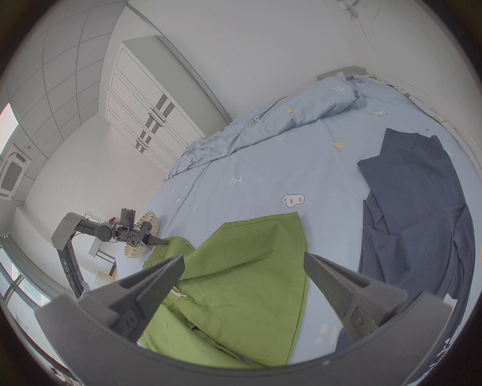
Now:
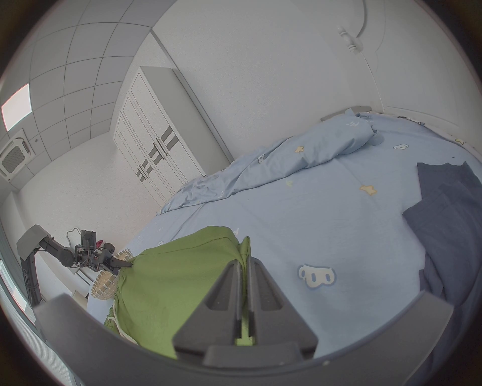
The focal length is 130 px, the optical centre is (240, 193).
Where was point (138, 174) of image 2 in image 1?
[137, 146]
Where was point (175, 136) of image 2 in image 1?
[171, 103]
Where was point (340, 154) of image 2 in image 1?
[324, 116]
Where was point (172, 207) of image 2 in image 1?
[179, 170]
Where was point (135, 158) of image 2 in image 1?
[132, 131]
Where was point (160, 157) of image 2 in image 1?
[158, 125]
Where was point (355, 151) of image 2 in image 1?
[337, 114]
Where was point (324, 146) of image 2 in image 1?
[310, 108]
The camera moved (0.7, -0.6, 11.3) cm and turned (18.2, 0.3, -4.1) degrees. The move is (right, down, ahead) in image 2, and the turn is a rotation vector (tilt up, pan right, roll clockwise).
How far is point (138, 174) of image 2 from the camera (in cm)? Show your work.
Match in image 1: (137, 146)
Lens distortion: too large to triangulate
Depth ≈ 187.2 cm
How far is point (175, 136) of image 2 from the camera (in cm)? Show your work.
Match in image 1: (171, 103)
Lens distortion: too large to triangulate
Depth ≈ 119.2 cm
